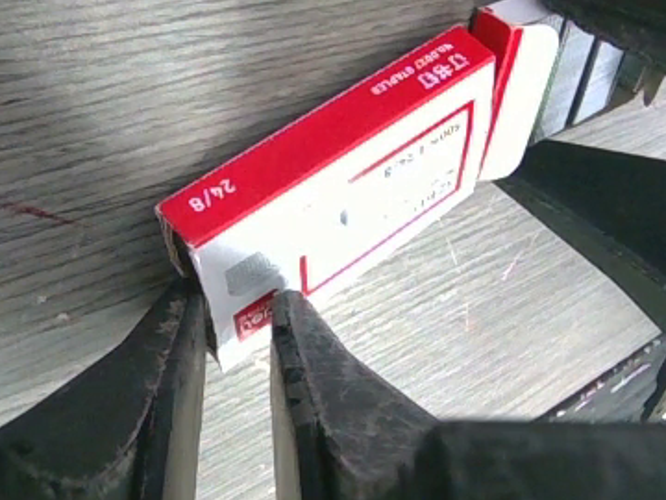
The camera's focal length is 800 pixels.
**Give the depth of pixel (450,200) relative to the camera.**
171 mm.

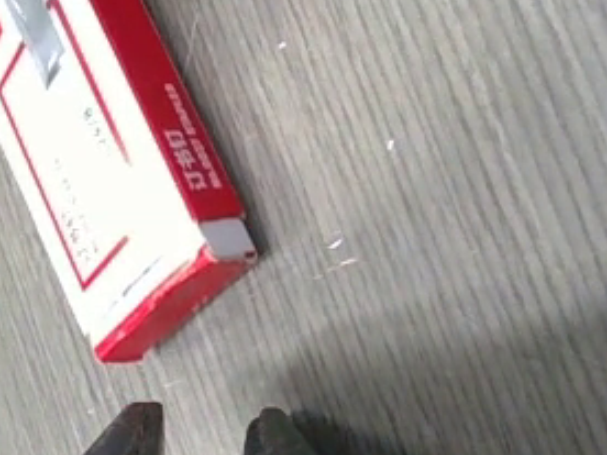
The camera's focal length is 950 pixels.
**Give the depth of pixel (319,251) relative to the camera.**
137 mm.

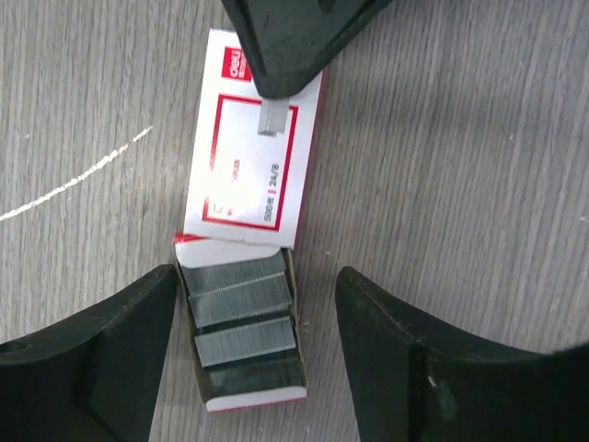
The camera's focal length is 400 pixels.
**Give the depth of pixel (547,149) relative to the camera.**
155 mm.

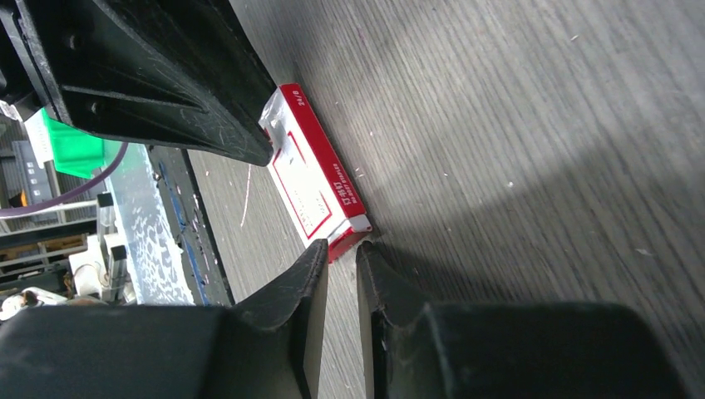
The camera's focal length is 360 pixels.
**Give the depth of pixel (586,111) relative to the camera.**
82 mm.

